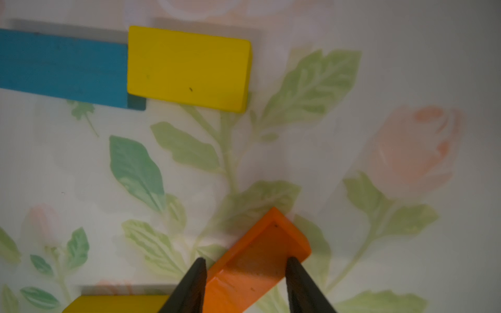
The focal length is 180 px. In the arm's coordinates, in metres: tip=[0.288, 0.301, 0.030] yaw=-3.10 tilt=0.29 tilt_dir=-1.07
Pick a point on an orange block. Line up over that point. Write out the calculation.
Orange block: pixel (257, 257)
Spot straight below the gripper: (248, 259)
Gap right in the picture ≈ 0.005 m
Gap up in the picture ≈ 0.002 m
Picture right, in the arm's axes = (cos(yaw), sin(yaw)) = (cos(-3.10), sin(-3.10)) = (-0.999, -0.042)
Picture up, in the arm's axes = (-sin(yaw), cos(yaw)) = (0.042, -0.999)
Move = gap right * picture right + gap up * picture up = 0.005 * (-0.999, -0.042) + 0.002 * (0.042, -0.999) = (-0.005, -0.002) m
Goal = tip + move = (0.288, 0.301) + (-0.005, -0.002) = (0.283, 0.299) m
Distance to move = sqrt((-0.005)^2 + (-0.002)^2) = 0.005 m
Lined up to begin with (within 0.02 m)? 0.005 < 0.02, so yes
